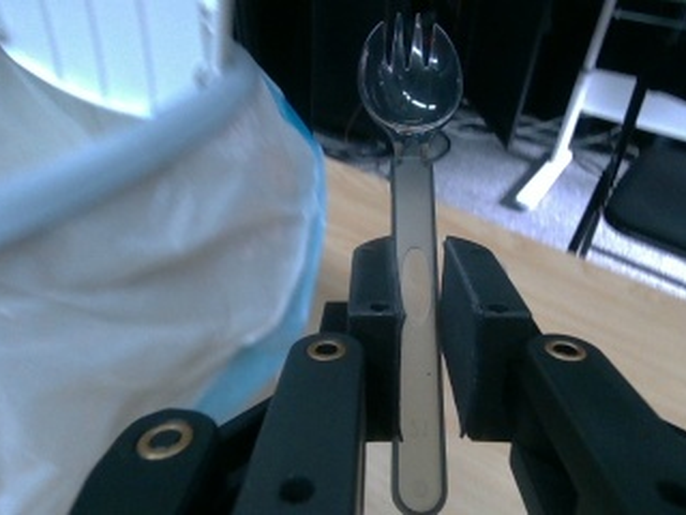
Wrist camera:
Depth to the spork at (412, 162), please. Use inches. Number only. 4.3
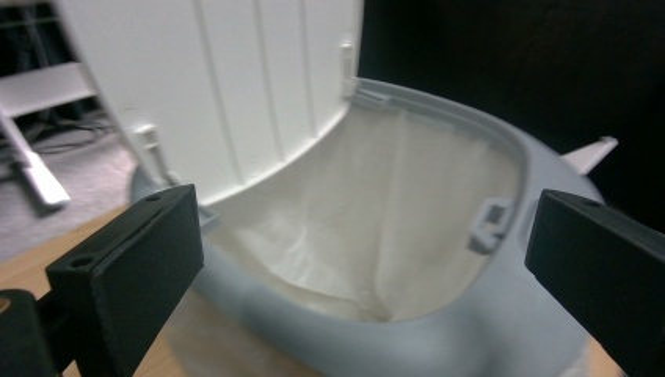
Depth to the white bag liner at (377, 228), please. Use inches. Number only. 11.8
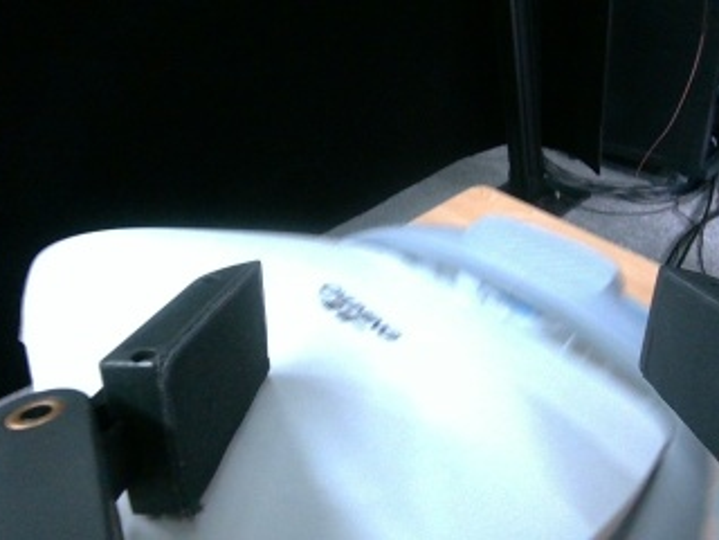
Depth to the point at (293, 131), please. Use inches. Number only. 49.7
